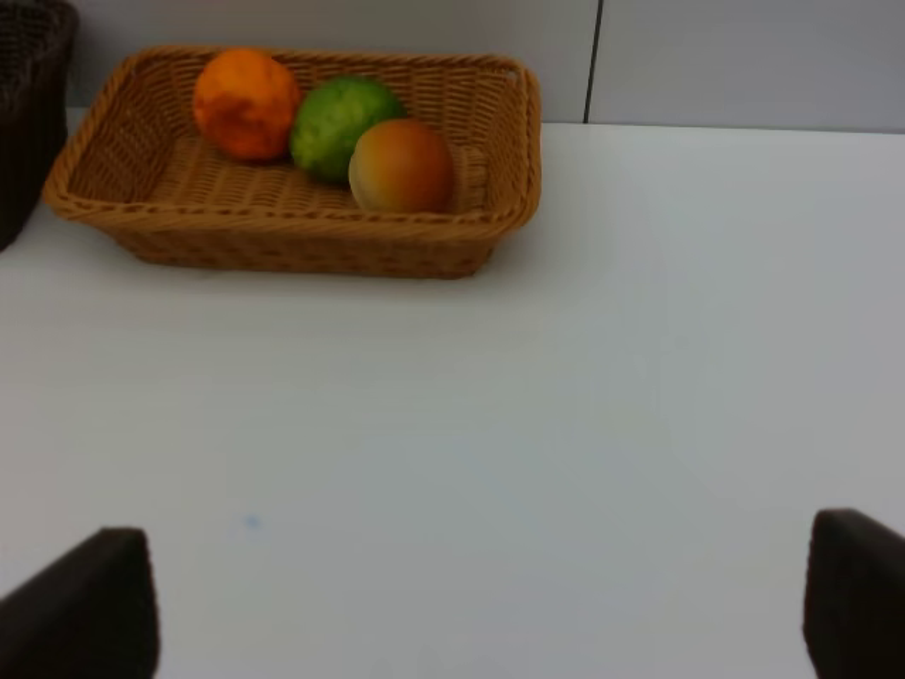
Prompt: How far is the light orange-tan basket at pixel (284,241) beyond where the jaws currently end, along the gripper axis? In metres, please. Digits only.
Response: 0.405

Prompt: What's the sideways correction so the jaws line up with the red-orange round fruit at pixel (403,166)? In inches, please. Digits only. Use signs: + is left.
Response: 1.3

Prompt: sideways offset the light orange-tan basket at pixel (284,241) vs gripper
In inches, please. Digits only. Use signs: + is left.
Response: 4.1

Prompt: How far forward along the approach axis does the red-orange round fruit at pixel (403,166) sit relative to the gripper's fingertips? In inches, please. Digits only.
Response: 17.0

